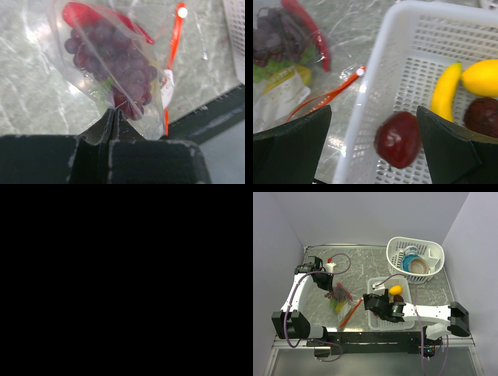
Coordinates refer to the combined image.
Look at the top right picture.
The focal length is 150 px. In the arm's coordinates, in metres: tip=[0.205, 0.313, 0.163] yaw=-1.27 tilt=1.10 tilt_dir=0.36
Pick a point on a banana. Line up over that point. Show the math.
Banana: at (446, 90)
Going straight down, the gripper lands at: (385, 116)
Error right in the picture ≈ 0.107 m
Error up in the picture ≈ 0.043 m
Picture right, in the arm's axes = (cos(yaw), sin(yaw)) = (cos(-1.27), sin(-1.27)) = (0.296, -0.955)
Picture up, in the arm's axes = (-sin(yaw), cos(yaw)) = (0.955, 0.296)
Move = error right × picture right + error up × picture up = 0.107 × (0.296, -0.955) + 0.043 × (0.955, 0.296) = (0.073, -0.089) m
Target = tip + move = (0.205, 0.313) + (0.073, -0.089) = (0.278, 0.224) m
Distance to move = √(0.073² + (-0.089)²) = 0.115 m
Lined up to begin with (within 0.02 m)? 0.115 ≥ 0.02, so no
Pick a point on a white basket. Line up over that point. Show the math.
White basket: at (367, 88)
Going straight down, the gripper lands at: (385, 116)
Error right in the picture ≈ -0.016 m
Error up in the picture ≈ 0.034 m
Picture right, in the arm's axes = (cos(yaw), sin(yaw)) = (cos(-1.27), sin(-1.27)) = (0.296, -0.955)
Picture up, in the arm's axes = (-sin(yaw), cos(yaw)) = (0.955, 0.296)
Move = error right × picture right + error up × picture up = -0.016 × (0.296, -0.955) + 0.034 × (0.955, 0.296) = (0.028, 0.025) m
Target = tip + move = (0.205, 0.313) + (0.028, 0.025) = (0.233, 0.338) m
Distance to move = √(0.028² + 0.025²) = 0.038 m
Lined up to begin with (within 0.02 m)? 0.038 ≥ 0.02, so no
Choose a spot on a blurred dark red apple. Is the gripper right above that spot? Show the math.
Blurred dark red apple: at (398, 139)
Going straight down, the gripper lands at: (385, 116)
Error right in the picture ≈ 0.024 m
Error up in the picture ≈ -0.034 m
Picture right, in the arm's axes = (cos(yaw), sin(yaw)) = (cos(-1.27), sin(-1.27)) = (0.296, -0.955)
Picture up, in the arm's axes = (-sin(yaw), cos(yaw)) = (0.955, 0.296)
Move = error right × picture right + error up × picture up = 0.024 × (0.296, -0.955) + (-0.034) × (0.955, 0.296) = (-0.025, -0.033) m
Target = tip + move = (0.205, 0.313) + (-0.025, -0.033) = (0.180, 0.280) m
Distance to move = √((-0.025)² + (-0.033)²) = 0.041 m
Lined up (within 0.02 m)? 0.041 ≥ 0.02, so no
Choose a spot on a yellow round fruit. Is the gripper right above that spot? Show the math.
Yellow round fruit: at (483, 77)
Going straight down, the gripper lands at: (385, 116)
Error right in the picture ≈ 0.157 m
Error up in the picture ≈ 0.059 m
Picture right, in the arm's axes = (cos(yaw), sin(yaw)) = (cos(-1.27), sin(-1.27)) = (0.296, -0.955)
Picture up, in the arm's axes = (-sin(yaw), cos(yaw)) = (0.955, 0.296)
Move = error right × picture right + error up × picture up = 0.157 × (0.296, -0.955) + 0.059 × (0.955, 0.296) = (0.103, -0.132) m
Target = tip + move = (0.205, 0.313) + (0.103, -0.132) = (0.308, 0.181) m
Distance to move = √(0.103² + (-0.132)²) = 0.167 m
Lined up (within 0.02 m)? 0.167 ≥ 0.02, so no
